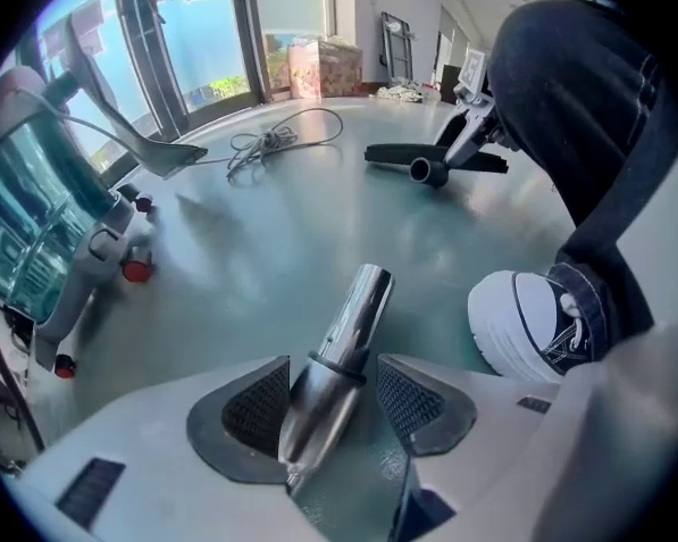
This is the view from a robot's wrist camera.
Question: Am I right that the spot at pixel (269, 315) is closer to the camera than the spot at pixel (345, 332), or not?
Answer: No.

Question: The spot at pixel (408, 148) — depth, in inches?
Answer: Roughly 9.9 in.

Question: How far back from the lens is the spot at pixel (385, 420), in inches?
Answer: Roughly 4.2 in.

